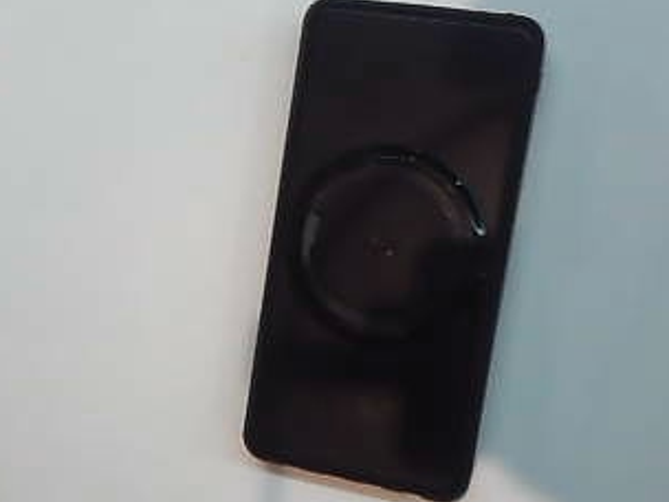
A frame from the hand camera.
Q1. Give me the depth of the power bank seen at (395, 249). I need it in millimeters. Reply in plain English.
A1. In camera coordinates, the power bank seen at (395, 249) has a depth of 295 millimetres.

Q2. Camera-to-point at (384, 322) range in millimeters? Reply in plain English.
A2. The camera depth at the point at (384, 322) is 296 millimetres.

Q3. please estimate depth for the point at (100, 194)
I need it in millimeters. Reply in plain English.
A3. The distance from the camera to the point at (100, 194) is 330 millimetres.

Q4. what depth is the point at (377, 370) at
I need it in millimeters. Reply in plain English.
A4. In this image, the depth of the point at (377, 370) is roughly 297 millimetres.

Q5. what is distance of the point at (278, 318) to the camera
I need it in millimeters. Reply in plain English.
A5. The camera depth at the point at (278, 318) is 304 millimetres.

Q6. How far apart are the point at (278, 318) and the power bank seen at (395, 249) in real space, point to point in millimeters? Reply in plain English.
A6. The power bank seen at (395, 249) lies at a distance from the point at (278, 318) of about 42 millimetres.

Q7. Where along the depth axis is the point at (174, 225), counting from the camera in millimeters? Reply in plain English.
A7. The camera is separated from the point at (174, 225) by 326 millimetres.

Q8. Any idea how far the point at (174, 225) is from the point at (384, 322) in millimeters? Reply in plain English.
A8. The distance separating the point at (174, 225) and the point at (384, 322) is roughly 79 millimetres.

